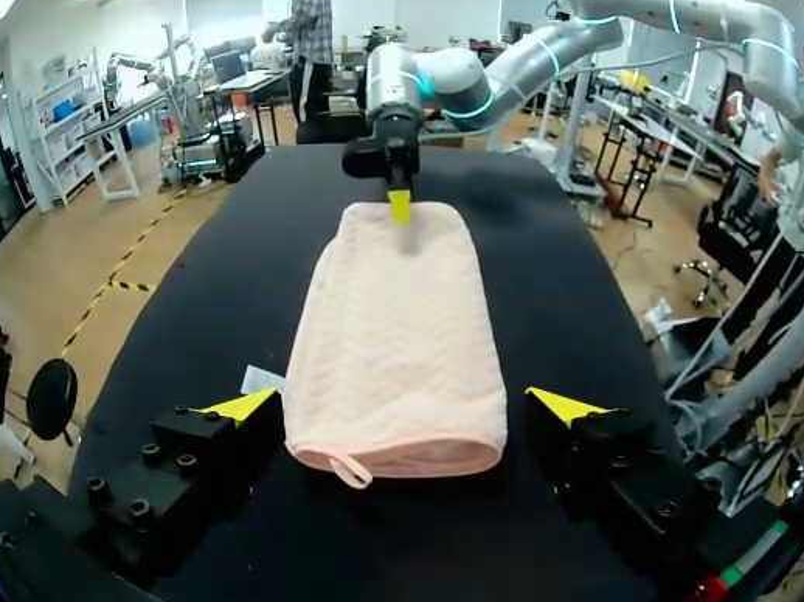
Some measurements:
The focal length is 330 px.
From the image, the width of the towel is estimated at 199mm.
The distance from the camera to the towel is 310mm.
